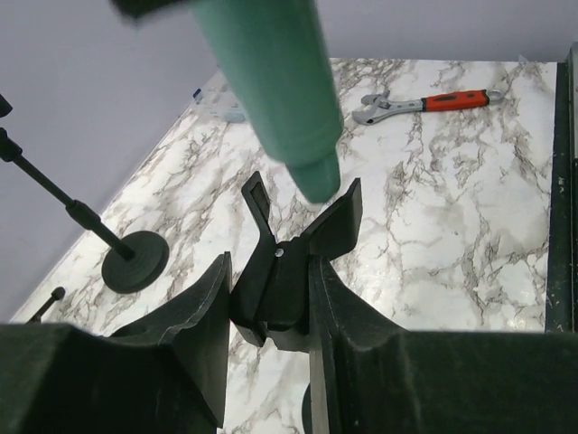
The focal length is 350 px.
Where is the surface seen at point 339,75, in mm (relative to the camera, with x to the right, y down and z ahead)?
(103, -314, 759)

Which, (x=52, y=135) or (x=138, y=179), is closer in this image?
(x=52, y=135)

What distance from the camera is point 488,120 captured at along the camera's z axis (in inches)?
23.12

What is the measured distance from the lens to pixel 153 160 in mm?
725

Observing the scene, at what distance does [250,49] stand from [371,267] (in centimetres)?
41.6

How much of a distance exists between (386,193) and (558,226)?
22.4 centimetres

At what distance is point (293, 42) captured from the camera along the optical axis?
3.67 inches

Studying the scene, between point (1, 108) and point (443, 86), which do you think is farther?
point (443, 86)

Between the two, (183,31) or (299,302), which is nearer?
(299,302)

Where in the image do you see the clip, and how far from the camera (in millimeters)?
[294, 253], 145 millimeters

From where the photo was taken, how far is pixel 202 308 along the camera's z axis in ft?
0.29

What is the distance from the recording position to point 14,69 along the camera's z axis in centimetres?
50.6

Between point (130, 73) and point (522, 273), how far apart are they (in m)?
0.73

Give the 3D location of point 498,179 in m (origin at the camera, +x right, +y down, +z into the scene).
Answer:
(0.303, -0.061, 0.514)

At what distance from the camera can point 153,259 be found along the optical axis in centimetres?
54.6

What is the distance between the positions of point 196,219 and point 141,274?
0.12 m

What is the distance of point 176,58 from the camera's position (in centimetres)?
76.2

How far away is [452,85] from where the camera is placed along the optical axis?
0.66m
